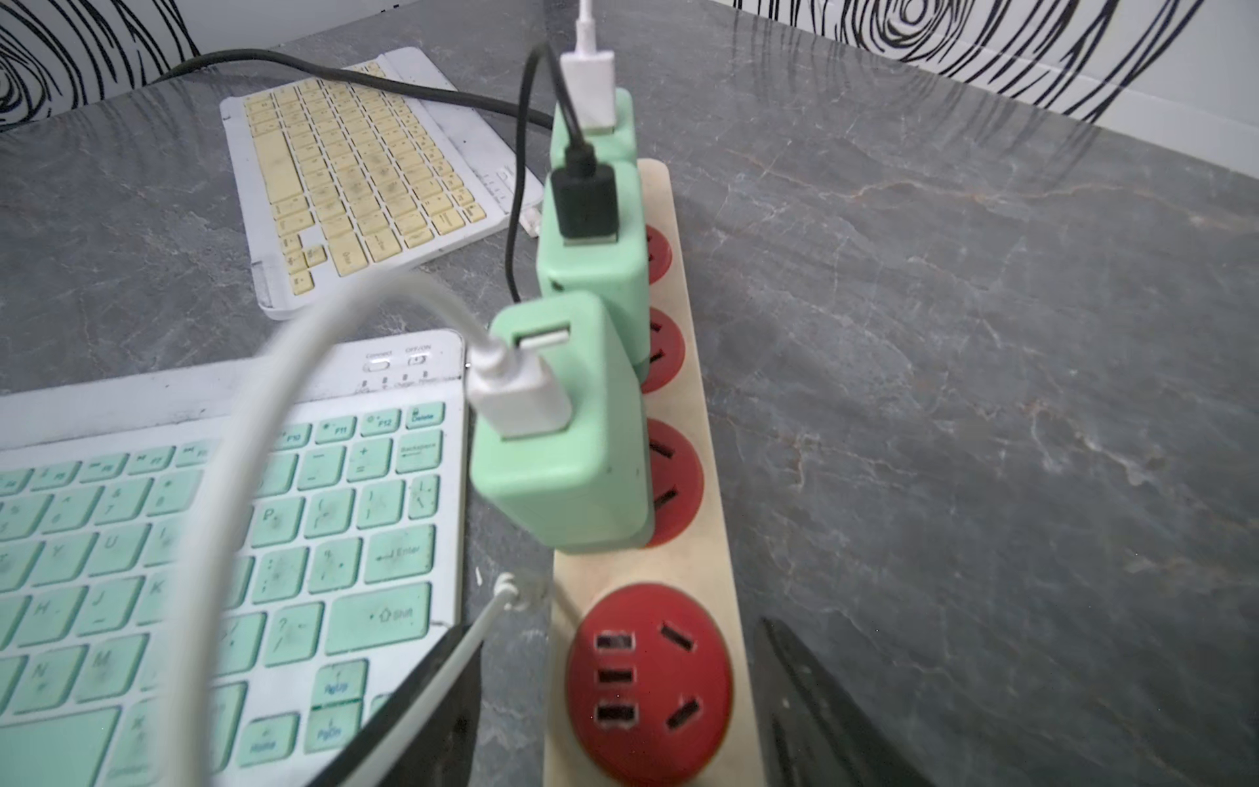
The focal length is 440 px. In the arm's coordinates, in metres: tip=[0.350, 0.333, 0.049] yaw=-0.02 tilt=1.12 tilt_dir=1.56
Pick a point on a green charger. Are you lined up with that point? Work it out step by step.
Green charger: pixel (566, 482)
Going straight down, the gripper lands at: (619, 644)
Offset right in the picture: about -0.009 m
Offset up in the picture: about 0.015 m
Picture right, in the arm's axes = (cos(yaw), sin(yaw)) = (cos(-0.02), sin(-0.02)) = (1.000, -0.020)
Picture up, in the arm's axes = (-sin(yaw), cos(yaw)) = (0.020, 1.000)
Move = offset right * picture right + offset up * picture up = -0.009 * (1.000, -0.020) + 0.015 * (0.020, 1.000) = (-0.009, 0.015) m
New position = tip + move = (0.350, 0.333) + (-0.009, 0.015) = (0.341, 0.348) m
Distance to move = sqrt((-0.009)^2 + 0.015^2) = 0.017 m
Lined up (within 0.02 m)? 0.017 < 0.02, so yes
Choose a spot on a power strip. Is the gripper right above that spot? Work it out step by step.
Power strip: pixel (688, 564)
Going straight down, the gripper lands at: (619, 644)
Offset right in the picture: about 0.017 m
Offset up in the picture: about 0.016 m
Picture right, in the arm's axes = (cos(yaw), sin(yaw)) = (cos(-0.02), sin(-0.02)) = (1.000, -0.020)
Picture up, in the arm's axes = (-sin(yaw), cos(yaw)) = (0.020, 1.000)
Move = offset right * picture right + offset up * picture up = 0.017 * (1.000, -0.020) + 0.016 * (0.020, 1.000) = (0.017, 0.016) m
New position = tip + move = (0.350, 0.333) + (0.017, 0.016) = (0.367, 0.349) m
Distance to move = sqrt(0.017^2 + 0.016^2) = 0.023 m
Lined up (within 0.02 m)? 0.023 >= 0.02, so no
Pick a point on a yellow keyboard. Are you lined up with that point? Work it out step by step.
Yellow keyboard: pixel (360, 176)
Going straight down, the gripper lands at: (619, 644)
Offset right in the picture: about -0.156 m
Offset up in the picture: about 0.234 m
Picture right, in the arm's axes = (cos(yaw), sin(yaw)) = (cos(-0.02), sin(-0.02)) = (1.000, -0.020)
Picture up, in the arm's axes = (-sin(yaw), cos(yaw)) = (0.020, 1.000)
Move = offset right * picture right + offset up * picture up = -0.156 * (1.000, -0.020) + 0.234 * (0.020, 1.000) = (-0.151, 0.237) m
New position = tip + move = (0.350, 0.333) + (-0.151, 0.237) = (0.199, 0.570) m
Distance to move = sqrt((-0.151)^2 + 0.237^2) = 0.281 m
Lined up (within 0.02 m)? 0.281 >= 0.02, so no
